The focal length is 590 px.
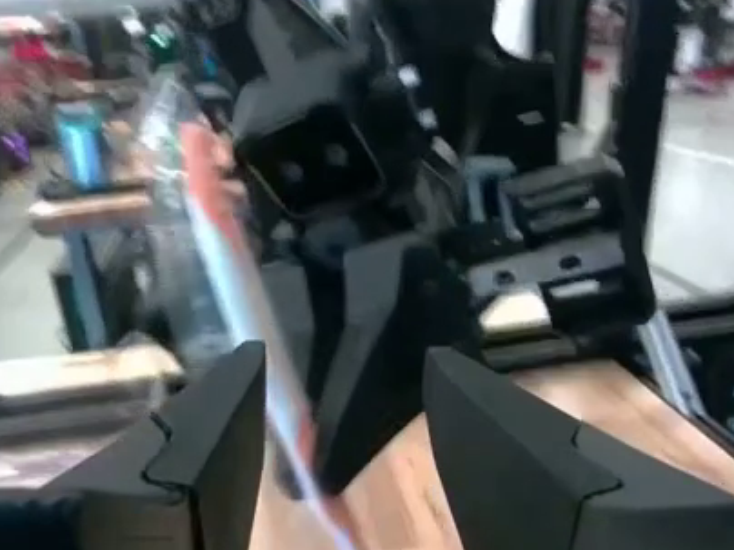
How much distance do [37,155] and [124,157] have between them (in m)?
4.022

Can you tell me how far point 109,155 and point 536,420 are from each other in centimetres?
217.7

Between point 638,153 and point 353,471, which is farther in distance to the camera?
point 638,153

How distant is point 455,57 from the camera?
262mm

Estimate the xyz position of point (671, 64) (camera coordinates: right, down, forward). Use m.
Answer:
(0.281, -0.197, 0.585)

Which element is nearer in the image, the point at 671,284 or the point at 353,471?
the point at 353,471

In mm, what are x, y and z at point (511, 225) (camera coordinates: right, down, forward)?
(49, -17, 211)

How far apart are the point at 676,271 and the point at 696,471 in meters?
2.940

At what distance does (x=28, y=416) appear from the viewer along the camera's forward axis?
61.2 cm

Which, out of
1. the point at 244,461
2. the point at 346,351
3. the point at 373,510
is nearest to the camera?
the point at 244,461

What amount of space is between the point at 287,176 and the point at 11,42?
6.027 metres

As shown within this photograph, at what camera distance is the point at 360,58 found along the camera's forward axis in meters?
0.224

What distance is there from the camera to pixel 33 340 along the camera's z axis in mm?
2973

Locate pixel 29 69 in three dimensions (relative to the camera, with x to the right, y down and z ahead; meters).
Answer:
(-3.084, -1.885, 5.040)

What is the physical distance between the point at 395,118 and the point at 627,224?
0.281ft

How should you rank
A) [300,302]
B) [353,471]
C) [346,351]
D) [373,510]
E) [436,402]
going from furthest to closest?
[373,510] > [300,302] > [346,351] > [353,471] > [436,402]

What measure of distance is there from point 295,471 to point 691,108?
6380mm

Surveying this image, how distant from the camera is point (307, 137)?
20.9 centimetres

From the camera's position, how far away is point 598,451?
0.071 meters

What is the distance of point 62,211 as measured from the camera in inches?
66.72

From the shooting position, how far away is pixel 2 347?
2.894 metres

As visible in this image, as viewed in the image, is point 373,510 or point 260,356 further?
point 373,510

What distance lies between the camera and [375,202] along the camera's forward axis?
0.229 metres
